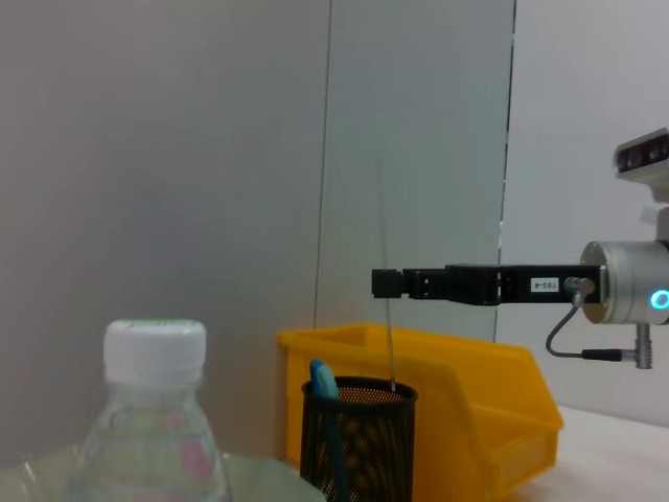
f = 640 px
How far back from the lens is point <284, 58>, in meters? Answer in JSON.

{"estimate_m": 0.580}

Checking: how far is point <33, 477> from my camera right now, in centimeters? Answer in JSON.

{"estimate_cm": 40.3}

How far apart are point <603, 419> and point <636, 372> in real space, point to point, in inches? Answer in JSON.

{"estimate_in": 2.9}

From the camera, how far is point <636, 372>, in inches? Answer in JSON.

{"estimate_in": 32.9}

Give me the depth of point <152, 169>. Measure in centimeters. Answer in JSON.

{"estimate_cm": 47.7}

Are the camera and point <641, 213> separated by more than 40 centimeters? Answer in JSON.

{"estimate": true}

